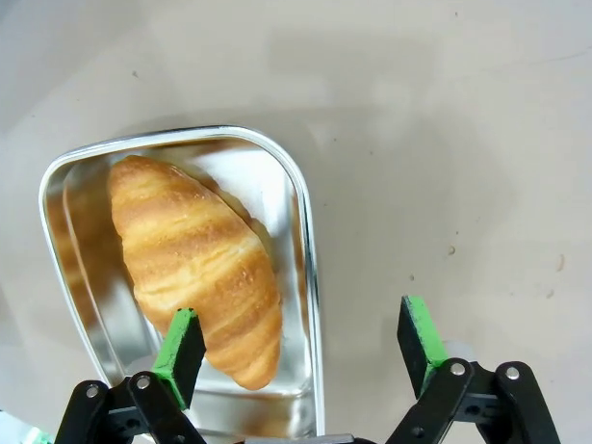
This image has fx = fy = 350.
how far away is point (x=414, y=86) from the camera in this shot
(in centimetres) Looks like 15.2 centimetres.
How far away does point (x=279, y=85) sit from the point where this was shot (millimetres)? It's about 158 millimetres away.
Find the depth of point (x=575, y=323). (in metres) I'd say 0.184 metres.
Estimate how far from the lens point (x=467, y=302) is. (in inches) It's about 7.4 inches away.
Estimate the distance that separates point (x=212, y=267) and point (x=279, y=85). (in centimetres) Roughly 9.0 centimetres.
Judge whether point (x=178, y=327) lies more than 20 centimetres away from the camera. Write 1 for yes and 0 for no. 0
